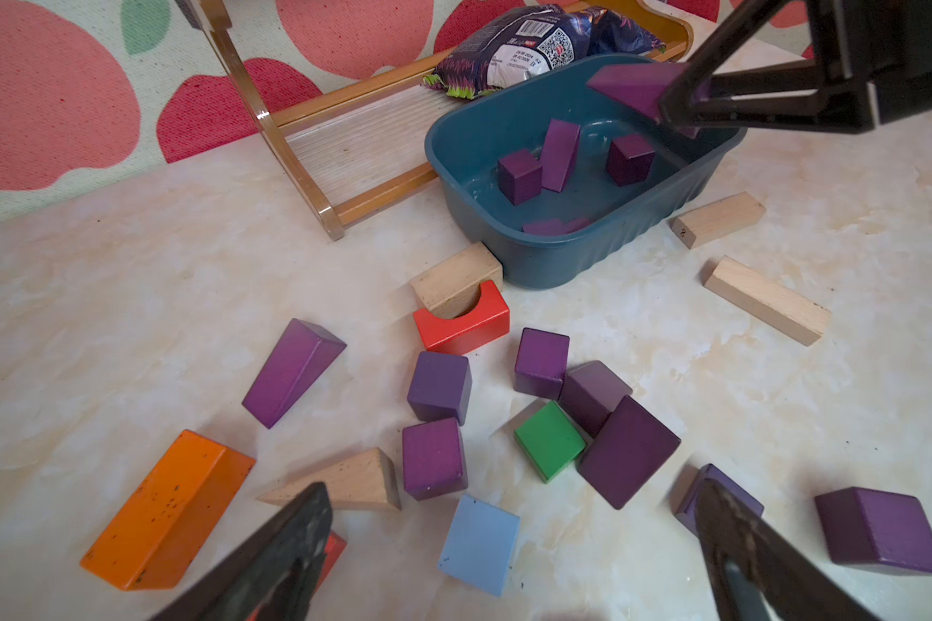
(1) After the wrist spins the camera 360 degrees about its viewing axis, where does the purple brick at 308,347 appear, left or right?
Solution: Left.
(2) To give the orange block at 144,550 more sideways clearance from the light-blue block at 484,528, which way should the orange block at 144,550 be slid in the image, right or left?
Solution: Left.
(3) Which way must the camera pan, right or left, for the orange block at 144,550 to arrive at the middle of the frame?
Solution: Left.
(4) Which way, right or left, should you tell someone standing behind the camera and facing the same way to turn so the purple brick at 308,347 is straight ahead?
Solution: Left.
